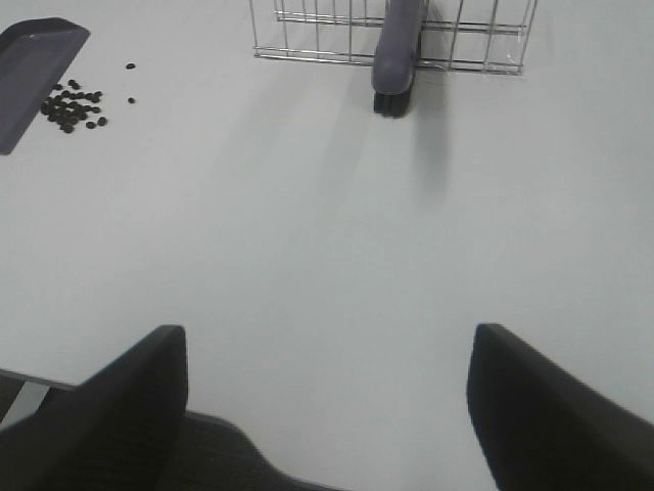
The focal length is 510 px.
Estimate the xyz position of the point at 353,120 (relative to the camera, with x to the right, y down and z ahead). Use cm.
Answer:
(2.6, -10.9, 51.6)

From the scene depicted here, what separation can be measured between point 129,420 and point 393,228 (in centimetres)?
35.3

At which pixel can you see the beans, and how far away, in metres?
[74,106], 0.547 metres

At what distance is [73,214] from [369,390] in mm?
303

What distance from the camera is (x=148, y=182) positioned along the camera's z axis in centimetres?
47.7

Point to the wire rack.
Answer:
(337, 36)

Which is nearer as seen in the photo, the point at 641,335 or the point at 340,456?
the point at 340,456

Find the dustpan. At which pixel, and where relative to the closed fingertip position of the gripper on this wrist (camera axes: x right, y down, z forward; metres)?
(32, 72), offset (-0.338, -0.210, 0.472)

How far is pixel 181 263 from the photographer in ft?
1.37

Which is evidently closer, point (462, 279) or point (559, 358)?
point (559, 358)

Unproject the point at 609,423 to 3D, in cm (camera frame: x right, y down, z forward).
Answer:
(4.2, 2.9, 7.7)

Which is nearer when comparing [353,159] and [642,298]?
[642,298]

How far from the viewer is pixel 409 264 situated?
405 mm

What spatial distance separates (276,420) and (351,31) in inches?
16.59

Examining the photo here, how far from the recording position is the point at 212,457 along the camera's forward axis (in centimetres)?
32.5

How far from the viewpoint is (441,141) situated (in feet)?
1.61

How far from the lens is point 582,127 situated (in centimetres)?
49.1

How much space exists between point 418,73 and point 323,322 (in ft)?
1.03

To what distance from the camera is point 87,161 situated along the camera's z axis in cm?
49.9

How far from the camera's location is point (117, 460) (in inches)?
3.27
